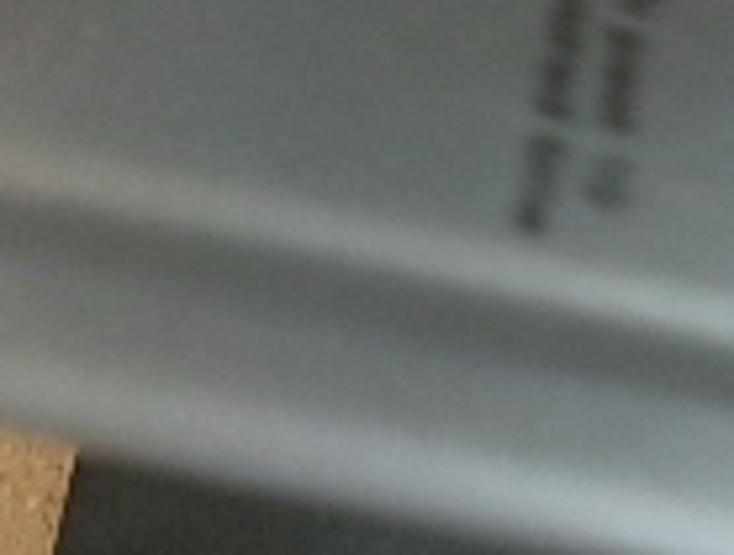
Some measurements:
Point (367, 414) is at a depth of 6.3 centimeters.
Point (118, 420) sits 6.4 centimeters from the camera.
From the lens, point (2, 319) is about 6.4 centimeters away.
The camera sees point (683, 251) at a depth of 6.2 centimeters.
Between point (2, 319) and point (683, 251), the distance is 2.6 centimeters.
